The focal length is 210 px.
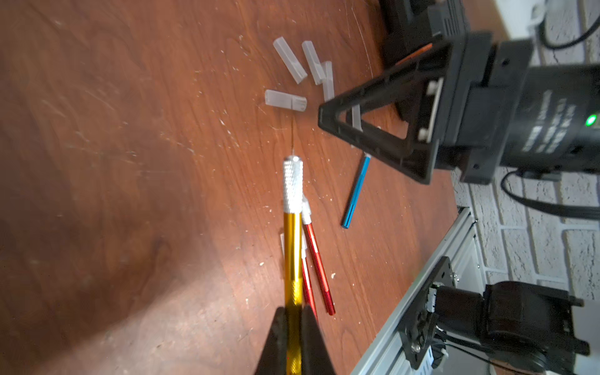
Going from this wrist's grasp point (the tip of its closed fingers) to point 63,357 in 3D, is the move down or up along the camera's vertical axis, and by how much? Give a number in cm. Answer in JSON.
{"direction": "down", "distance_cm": 2.8}

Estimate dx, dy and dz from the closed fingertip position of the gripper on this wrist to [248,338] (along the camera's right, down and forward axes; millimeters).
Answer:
(-37, 57, 72)

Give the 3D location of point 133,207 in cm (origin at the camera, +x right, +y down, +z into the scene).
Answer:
(-9.9, 0.8, 12.9)

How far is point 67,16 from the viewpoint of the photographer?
0.390ft

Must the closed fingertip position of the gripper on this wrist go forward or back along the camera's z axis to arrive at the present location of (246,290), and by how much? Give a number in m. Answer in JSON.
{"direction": "forward", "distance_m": 0.074}

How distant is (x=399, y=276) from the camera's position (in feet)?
1.050

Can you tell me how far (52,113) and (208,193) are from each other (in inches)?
3.50

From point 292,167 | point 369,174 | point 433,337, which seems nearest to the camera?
point 292,167

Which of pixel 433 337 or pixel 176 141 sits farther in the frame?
pixel 433 337

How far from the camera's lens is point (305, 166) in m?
0.218

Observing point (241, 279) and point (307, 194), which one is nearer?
point (241, 279)

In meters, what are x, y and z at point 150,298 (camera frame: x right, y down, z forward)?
(-0.090, 0.061, 0.131)

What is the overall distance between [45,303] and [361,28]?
1.318 feet

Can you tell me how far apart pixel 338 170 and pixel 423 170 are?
13.0 centimetres

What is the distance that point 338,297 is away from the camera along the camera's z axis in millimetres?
234

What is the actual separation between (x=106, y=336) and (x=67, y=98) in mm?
126

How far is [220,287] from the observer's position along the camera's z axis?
0.157 m

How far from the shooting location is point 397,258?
12.55 inches

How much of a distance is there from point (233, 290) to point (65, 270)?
0.314ft

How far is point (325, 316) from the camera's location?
0.219m

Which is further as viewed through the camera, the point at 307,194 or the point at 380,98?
the point at 307,194

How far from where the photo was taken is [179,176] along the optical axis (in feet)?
0.481

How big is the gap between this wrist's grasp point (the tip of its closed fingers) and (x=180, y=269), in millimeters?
91

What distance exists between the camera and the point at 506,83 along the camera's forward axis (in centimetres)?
11.0

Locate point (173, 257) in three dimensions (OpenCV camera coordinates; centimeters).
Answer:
(-8.1, 4.0, 14.1)

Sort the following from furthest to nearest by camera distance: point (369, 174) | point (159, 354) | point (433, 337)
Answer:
point (433, 337)
point (369, 174)
point (159, 354)
